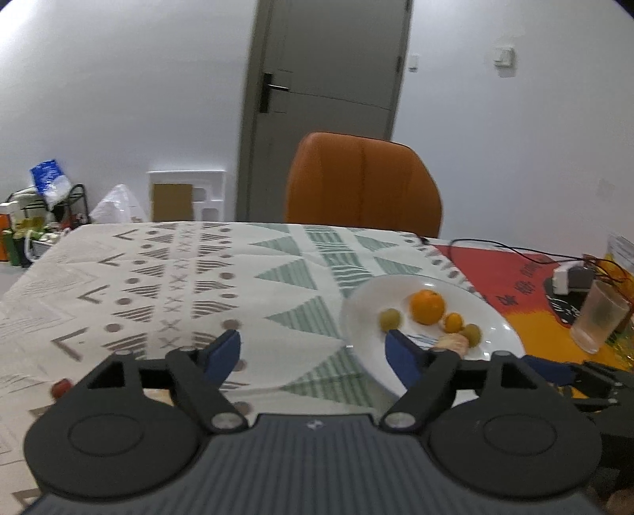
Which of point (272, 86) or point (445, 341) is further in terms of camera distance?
point (272, 86)

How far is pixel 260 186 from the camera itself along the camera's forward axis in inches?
65.32

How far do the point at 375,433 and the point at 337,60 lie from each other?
177.1cm

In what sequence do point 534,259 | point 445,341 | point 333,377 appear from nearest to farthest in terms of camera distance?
point 333,377, point 445,341, point 534,259

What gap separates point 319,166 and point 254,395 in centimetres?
60.5

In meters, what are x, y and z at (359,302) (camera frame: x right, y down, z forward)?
(0.046, 0.039, 0.302)

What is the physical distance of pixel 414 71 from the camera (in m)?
1.34

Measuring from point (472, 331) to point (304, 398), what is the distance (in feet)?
0.66

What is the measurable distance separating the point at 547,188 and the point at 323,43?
52.99 inches

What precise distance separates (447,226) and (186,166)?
140.6 cm

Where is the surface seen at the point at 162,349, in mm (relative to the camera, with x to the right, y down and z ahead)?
(-143, 80, 243)

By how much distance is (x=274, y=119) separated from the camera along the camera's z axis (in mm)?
1481

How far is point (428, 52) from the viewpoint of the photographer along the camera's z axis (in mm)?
1182

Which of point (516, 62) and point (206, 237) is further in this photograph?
point (516, 62)

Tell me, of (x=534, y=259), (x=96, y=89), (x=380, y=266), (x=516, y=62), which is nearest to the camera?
(x=380, y=266)

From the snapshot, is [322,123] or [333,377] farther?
[322,123]

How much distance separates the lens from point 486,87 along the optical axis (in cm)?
86.4

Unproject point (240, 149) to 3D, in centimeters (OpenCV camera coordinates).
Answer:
(-41.0, -64.2, 152.4)

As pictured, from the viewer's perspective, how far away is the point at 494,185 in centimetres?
93.1

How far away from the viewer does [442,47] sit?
3.487 feet

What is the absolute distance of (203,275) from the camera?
354mm

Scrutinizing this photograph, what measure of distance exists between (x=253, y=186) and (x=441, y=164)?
103.2 cm

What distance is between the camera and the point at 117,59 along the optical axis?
106.2cm
